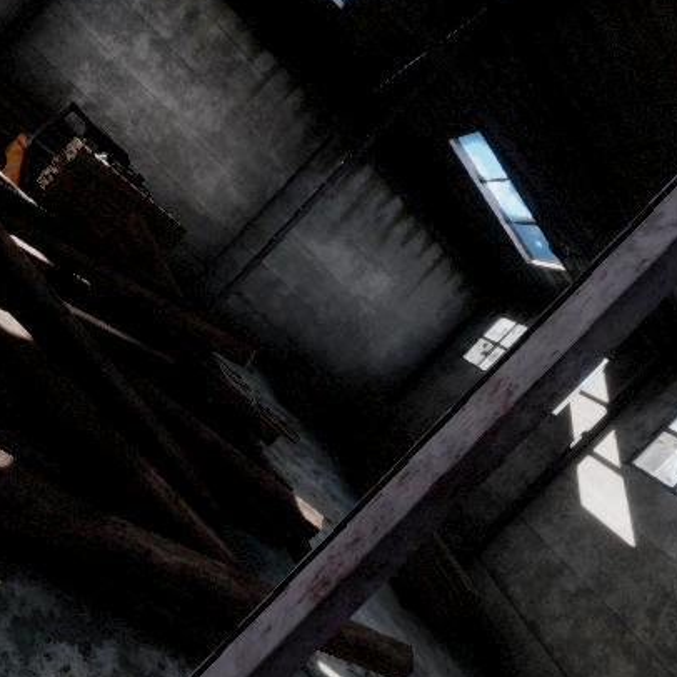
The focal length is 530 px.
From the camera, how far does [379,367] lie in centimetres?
1919

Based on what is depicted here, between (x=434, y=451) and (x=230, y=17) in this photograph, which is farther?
(x=230, y=17)

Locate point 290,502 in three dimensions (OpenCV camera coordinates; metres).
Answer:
(-0.54, 1.87, 6.04)

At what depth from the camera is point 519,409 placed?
65.1 inches

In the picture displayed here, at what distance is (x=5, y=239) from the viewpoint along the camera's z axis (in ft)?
12.1

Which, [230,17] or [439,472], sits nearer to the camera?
[439,472]

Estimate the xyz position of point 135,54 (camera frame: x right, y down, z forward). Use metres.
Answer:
(-5.73, -8.05, 15.33)

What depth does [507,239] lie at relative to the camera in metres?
16.1

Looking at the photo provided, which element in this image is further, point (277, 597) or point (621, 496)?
point (621, 496)

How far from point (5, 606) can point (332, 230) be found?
1527 cm

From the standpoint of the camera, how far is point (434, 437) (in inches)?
73.9

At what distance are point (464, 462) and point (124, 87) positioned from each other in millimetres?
17035

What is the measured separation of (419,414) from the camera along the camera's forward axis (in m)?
17.7

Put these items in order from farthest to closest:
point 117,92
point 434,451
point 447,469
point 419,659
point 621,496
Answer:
point 117,92 > point 621,496 > point 419,659 > point 434,451 > point 447,469

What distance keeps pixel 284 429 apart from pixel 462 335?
29.2 feet

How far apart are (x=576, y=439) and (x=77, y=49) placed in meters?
16.5

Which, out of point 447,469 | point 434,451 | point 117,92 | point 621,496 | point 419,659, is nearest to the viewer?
point 447,469

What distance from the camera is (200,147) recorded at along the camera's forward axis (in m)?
16.3

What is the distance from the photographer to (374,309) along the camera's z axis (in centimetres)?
1863

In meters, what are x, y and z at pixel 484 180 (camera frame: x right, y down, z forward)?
(4.05, -4.35, 14.85)

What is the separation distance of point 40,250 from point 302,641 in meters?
5.67

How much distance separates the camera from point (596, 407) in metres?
12.4

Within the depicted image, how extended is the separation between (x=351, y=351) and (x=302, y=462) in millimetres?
7334
